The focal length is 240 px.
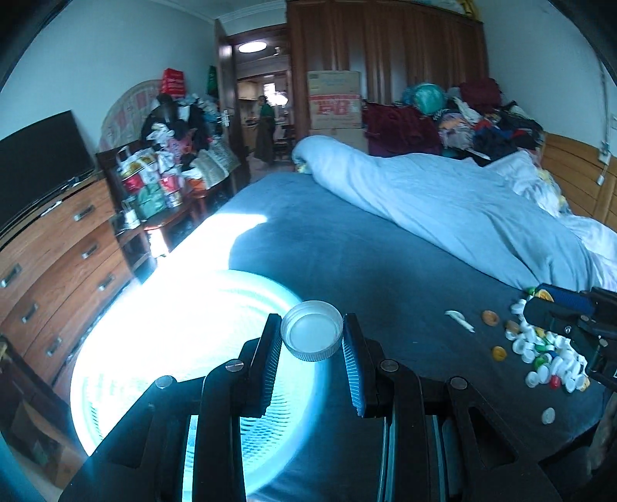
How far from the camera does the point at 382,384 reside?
0.224ft

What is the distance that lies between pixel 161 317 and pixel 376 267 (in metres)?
0.47

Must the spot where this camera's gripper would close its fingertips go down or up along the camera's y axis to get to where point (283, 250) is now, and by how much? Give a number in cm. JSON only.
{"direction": "up", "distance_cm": 6.2}

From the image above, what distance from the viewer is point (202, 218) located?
151.3 cm

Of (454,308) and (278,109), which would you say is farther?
(278,109)

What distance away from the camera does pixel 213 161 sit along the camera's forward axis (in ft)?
5.18

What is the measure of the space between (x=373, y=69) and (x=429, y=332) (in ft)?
7.04

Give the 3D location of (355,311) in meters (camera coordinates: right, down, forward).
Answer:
(0.089, 0.095, 0.435)

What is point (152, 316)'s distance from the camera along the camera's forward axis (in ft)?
1.06

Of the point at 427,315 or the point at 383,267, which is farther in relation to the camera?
the point at 383,267

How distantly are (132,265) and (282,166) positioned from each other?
3.16 m

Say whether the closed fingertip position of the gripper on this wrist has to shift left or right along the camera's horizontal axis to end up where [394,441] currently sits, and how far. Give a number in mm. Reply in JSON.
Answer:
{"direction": "right", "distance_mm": 22}

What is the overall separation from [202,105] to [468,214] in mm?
2143

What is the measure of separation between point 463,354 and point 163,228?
4.640 feet

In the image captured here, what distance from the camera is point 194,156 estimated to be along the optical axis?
4.933 ft

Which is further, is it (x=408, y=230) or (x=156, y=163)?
(x=156, y=163)

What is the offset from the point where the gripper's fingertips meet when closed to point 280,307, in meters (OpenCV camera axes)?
(-0.037, 0.027, 0.185)

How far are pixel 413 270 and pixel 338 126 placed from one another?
1413 millimetres

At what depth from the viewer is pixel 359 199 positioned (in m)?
0.85

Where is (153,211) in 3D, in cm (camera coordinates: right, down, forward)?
(-94.3, -30.0, 120.0)

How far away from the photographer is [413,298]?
0.45 meters

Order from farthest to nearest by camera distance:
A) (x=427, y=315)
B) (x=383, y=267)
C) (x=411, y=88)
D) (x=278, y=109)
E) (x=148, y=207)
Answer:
(x=278, y=109), (x=411, y=88), (x=148, y=207), (x=383, y=267), (x=427, y=315)

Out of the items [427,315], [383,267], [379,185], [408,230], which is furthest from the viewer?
[379,185]

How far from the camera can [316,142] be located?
1114mm

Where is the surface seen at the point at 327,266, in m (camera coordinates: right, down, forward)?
(0.045, 0.012, 0.561)

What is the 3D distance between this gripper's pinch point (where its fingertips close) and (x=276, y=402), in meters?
0.22

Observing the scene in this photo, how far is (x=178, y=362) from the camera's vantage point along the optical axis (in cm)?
33.0
